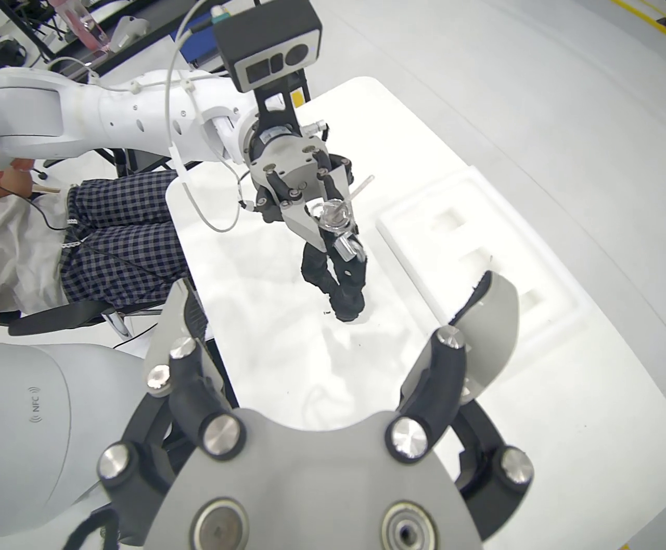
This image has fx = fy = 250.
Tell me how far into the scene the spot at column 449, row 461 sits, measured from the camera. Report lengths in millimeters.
It's about 348 millimeters away.
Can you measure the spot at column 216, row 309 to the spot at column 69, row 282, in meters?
Estimated: 0.44 meters.
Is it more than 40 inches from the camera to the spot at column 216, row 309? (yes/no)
No
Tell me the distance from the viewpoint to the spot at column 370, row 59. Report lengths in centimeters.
The camera is 154 centimeters from the spot at column 370, row 59.
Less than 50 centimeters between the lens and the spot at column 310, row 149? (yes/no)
Yes
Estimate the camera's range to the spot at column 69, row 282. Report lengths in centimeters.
It's 59 centimeters away.
